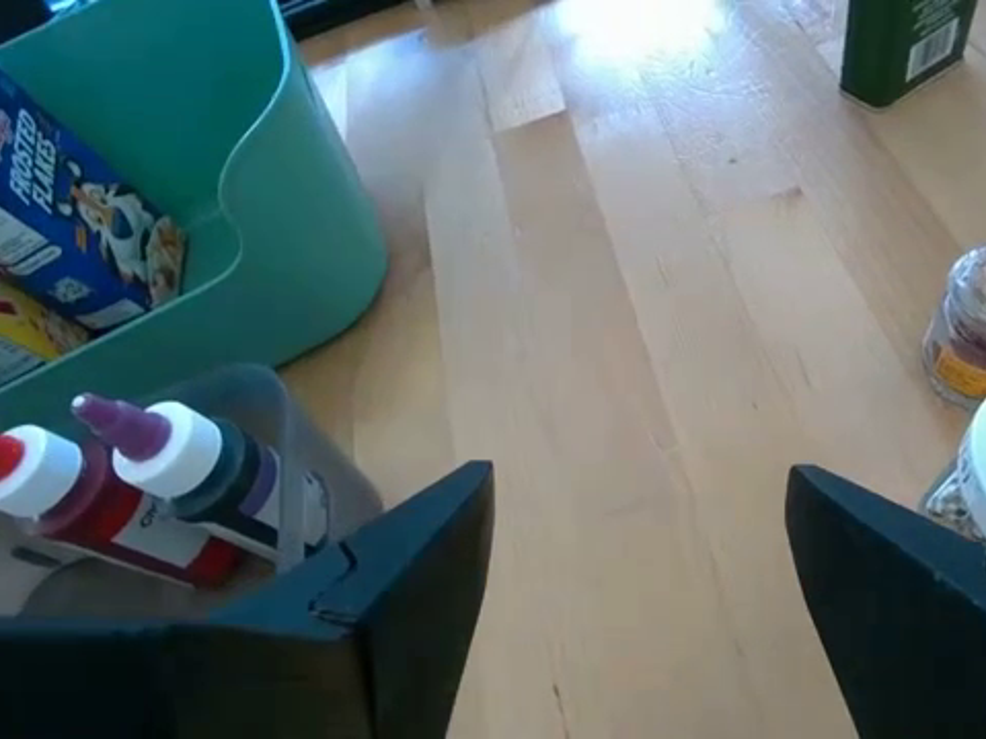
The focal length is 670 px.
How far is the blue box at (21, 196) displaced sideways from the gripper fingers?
Looks like 0.261 m to the left.
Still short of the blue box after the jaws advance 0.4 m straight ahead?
no
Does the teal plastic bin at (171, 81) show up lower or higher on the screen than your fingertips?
In the image, the teal plastic bin at (171, 81) appears higher than the fingertips.
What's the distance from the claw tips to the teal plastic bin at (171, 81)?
About 0.387 m.
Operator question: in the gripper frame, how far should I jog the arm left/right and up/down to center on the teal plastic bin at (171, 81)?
You'd move 0.234 m to the left and 0.085 m up.
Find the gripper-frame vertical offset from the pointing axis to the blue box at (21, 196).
For the arm to point straight at the blue box at (21, 196), its up/down shift in the gripper frame is 0.031 m up.
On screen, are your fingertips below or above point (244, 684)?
In the shot, the fingertips are above point (244, 684).
